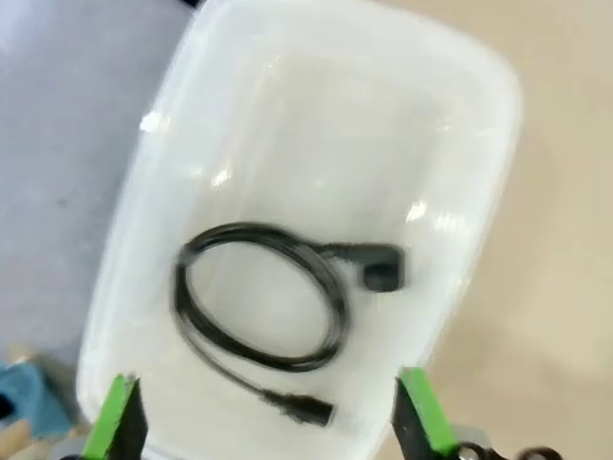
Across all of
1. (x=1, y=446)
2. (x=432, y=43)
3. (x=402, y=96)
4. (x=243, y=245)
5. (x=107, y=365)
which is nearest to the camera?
(x=432, y=43)

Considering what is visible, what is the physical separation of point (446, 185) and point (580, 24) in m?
0.215

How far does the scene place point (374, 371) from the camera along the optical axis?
0.383 m

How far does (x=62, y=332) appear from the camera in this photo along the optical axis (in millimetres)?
1401

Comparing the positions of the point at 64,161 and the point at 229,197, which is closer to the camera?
the point at 229,197

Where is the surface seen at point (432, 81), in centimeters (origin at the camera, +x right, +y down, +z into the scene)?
(8.9, -10.5, 30.0)

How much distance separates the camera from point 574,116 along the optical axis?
0.349m

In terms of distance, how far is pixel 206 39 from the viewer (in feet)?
0.882

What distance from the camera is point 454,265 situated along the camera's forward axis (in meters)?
0.267

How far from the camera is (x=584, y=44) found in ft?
1.119

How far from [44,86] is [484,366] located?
5.152ft

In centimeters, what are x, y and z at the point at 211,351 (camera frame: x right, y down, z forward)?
(-8.2, 10.6, 38.1)

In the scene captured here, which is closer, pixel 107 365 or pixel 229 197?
pixel 107 365

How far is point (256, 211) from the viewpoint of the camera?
37.1 centimetres

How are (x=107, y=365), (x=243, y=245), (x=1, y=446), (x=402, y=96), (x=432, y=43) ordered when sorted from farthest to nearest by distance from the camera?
(x=1, y=446) → (x=243, y=245) → (x=402, y=96) → (x=107, y=365) → (x=432, y=43)

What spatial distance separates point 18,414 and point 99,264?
61.6 cm

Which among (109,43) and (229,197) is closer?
(229,197)

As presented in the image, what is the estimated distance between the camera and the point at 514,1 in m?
0.345

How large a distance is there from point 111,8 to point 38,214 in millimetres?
750

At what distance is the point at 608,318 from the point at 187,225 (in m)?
0.392

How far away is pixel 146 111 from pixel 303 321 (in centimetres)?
114.9

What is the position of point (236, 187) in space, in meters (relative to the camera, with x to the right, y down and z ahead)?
(-0.057, -0.035, 0.368)

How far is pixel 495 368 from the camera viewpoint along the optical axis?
1.225 feet
